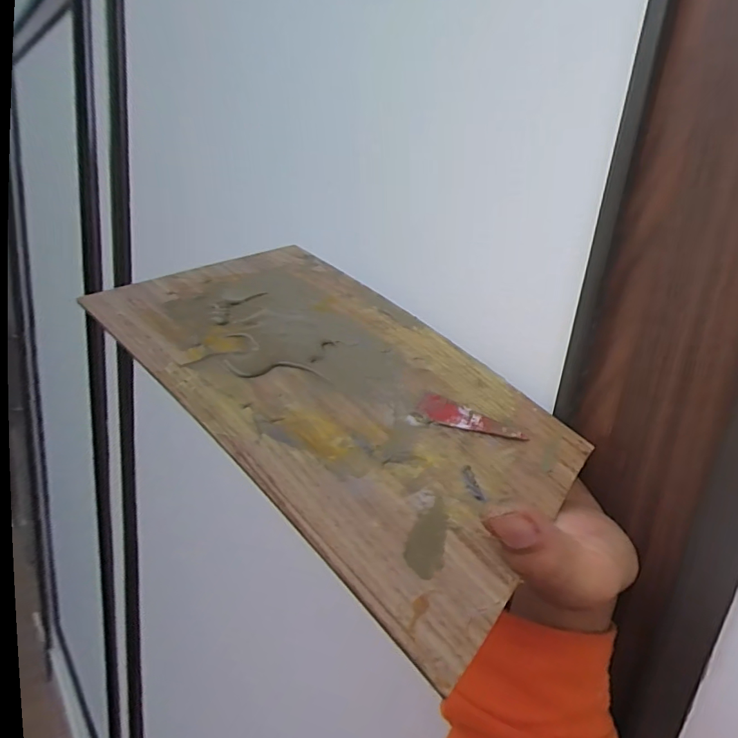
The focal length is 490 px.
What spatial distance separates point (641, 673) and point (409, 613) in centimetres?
17.5

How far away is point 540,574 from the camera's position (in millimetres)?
183

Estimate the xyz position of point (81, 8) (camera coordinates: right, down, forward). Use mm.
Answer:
(-487, -611, 828)

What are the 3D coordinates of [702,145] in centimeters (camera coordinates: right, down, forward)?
(15.1, -10.1, 22.1)

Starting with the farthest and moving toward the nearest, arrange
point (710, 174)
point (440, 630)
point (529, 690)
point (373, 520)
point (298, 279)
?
point (298, 279), point (529, 690), point (710, 174), point (373, 520), point (440, 630)

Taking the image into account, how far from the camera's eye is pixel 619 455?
0.263 meters

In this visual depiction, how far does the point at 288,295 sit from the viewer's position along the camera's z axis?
0.970 ft

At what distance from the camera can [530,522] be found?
175 mm

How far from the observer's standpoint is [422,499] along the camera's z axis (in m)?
0.206

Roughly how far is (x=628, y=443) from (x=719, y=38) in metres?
0.189

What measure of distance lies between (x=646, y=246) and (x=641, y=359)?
0.057m

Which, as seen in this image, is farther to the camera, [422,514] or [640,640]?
[640,640]

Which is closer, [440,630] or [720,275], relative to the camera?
[440,630]

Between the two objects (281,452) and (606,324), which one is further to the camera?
(606,324)

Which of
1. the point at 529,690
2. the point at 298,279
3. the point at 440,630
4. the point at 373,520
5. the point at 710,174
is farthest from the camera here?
the point at 298,279

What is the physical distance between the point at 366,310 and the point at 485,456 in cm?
11.7

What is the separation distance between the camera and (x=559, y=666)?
0.239 metres

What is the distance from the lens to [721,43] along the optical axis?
0.210 m

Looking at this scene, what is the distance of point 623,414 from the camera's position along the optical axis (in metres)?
0.261

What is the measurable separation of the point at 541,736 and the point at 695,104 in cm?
30.7

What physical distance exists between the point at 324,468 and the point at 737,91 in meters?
0.237

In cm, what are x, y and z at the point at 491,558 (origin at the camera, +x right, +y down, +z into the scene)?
(4.9, 7.5, 19.4)

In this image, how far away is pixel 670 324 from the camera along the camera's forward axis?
240 millimetres
